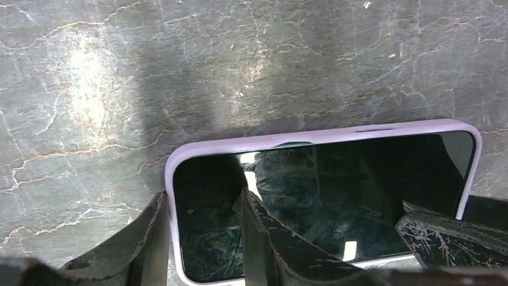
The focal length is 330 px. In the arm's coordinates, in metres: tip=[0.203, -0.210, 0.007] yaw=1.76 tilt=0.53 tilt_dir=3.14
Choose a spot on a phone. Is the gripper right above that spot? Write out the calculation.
Phone: at (338, 180)
Going straight down, the gripper lands at: (208, 198)
Gap right in the image ≈ 0.062 m
Gap up in the image ≈ 0.005 m
Image right, in the arm's axes = (cos(yaw), sin(yaw)) = (cos(1.76), sin(1.76)) = (-0.188, 0.982)
Image up, in the arm's axes = (-sin(yaw), cos(yaw)) = (-0.982, -0.188)
Move = gap right · image right + gap up · image up = 0.062 · (-0.188, 0.982) + 0.005 · (-0.982, -0.188) = (-0.017, 0.060) m
Target = tip + move = (0.203, -0.210) + (-0.017, 0.060) = (0.186, -0.150) m
Distance to move = √((-0.017)² + 0.060²) = 0.062 m
Lined up (within 0.02 m)? 0.062 ≥ 0.02, so no
